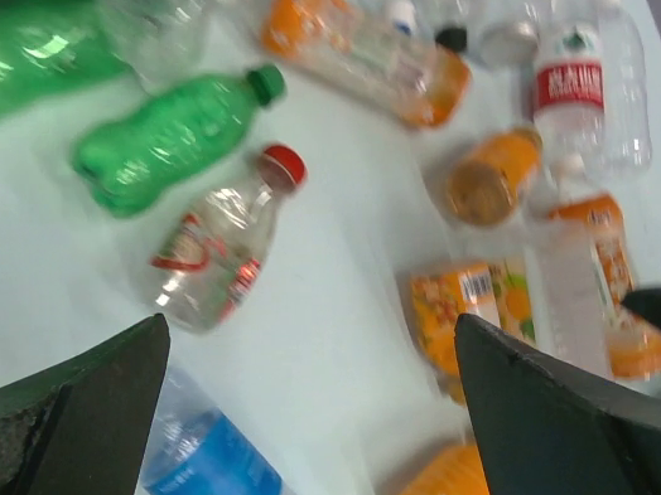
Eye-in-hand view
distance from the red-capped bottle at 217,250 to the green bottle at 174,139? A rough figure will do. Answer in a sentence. It's about 8 cm.
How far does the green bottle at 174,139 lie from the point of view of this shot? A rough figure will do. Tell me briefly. 32 cm.
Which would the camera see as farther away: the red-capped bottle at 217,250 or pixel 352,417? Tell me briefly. pixel 352,417
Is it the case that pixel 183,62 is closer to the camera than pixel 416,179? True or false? true
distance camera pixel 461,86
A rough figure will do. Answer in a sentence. I'd say 42 cm.
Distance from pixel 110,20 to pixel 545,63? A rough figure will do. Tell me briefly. Around 41 cm.
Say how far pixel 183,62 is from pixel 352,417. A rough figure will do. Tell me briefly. Somewhere around 29 cm.
